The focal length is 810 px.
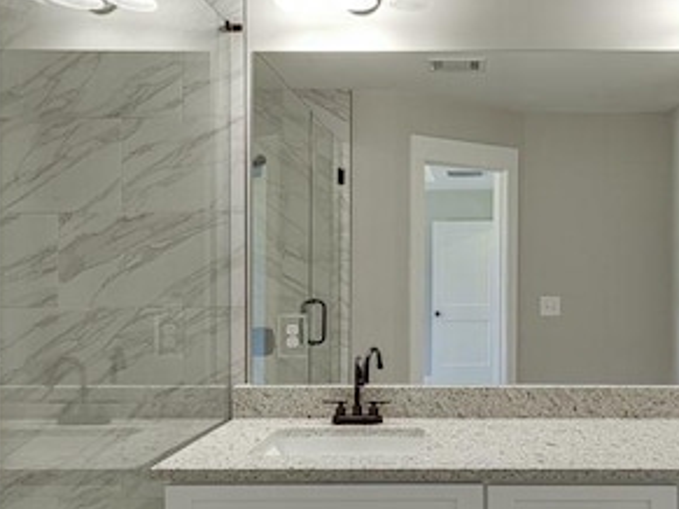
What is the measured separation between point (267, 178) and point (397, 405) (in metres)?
0.78

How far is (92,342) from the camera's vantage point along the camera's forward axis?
1896 mm

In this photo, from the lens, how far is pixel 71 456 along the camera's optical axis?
1.88 meters

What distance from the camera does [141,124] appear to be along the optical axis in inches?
80.6

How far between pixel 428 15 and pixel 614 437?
4.39 feet

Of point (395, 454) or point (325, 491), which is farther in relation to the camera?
point (395, 454)

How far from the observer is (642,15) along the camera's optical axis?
234cm

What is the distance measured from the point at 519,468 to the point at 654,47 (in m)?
1.34

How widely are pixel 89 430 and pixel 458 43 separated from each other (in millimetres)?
1476

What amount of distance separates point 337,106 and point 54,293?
1.04m

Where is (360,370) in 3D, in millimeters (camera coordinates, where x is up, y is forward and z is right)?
(-343, 2382, 67)

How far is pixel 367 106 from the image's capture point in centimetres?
247

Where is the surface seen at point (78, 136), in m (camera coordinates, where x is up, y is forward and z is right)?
(0.26, 1.87, -0.57)

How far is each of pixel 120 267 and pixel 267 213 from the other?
0.58 m

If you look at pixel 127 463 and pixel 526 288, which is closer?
pixel 127 463

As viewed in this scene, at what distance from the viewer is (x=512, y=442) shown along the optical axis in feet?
6.67

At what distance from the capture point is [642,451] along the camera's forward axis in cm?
188

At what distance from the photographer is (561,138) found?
2.41 m

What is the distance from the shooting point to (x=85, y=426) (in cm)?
190

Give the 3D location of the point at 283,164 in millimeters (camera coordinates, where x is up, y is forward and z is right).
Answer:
(267, 2467, -160)
